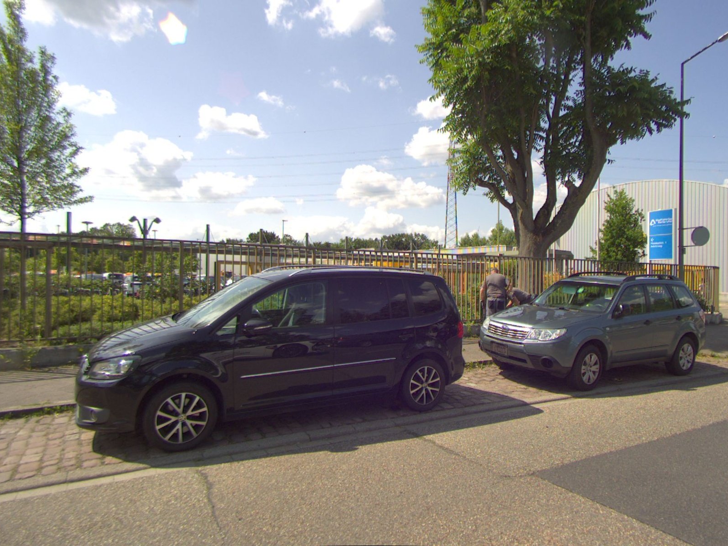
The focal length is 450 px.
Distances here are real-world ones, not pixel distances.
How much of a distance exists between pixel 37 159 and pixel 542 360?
870 cm

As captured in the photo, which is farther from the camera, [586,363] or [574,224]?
[574,224]

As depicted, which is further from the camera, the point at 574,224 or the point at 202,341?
the point at 574,224

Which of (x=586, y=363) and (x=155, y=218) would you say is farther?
(x=155, y=218)

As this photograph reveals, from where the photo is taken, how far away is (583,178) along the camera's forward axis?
1227cm

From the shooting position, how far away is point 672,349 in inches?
299

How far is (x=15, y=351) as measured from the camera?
6.64 meters

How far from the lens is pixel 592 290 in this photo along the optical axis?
819 centimetres

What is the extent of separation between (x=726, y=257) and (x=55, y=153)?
40402mm

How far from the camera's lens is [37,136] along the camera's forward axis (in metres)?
7.85

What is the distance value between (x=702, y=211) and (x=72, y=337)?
133ft

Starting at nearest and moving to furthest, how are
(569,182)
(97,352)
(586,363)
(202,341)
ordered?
(202,341), (586,363), (97,352), (569,182)

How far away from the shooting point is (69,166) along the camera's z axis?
8.33 meters

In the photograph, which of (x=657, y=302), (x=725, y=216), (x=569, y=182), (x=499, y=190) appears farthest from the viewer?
(x=725, y=216)

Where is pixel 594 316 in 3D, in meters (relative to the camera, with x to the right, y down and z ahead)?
(3.47, 0.62, 6.64)

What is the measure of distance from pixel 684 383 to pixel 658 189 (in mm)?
36032

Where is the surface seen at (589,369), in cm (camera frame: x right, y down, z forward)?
(336, 138, 658)

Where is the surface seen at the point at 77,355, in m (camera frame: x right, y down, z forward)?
(-4.43, 1.22, 7.04)

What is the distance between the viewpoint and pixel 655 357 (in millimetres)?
8578

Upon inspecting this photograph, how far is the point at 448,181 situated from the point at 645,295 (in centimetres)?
853

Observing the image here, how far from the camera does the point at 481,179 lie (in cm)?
1448

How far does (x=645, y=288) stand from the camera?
8.12m

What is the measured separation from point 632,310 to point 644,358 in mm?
1897
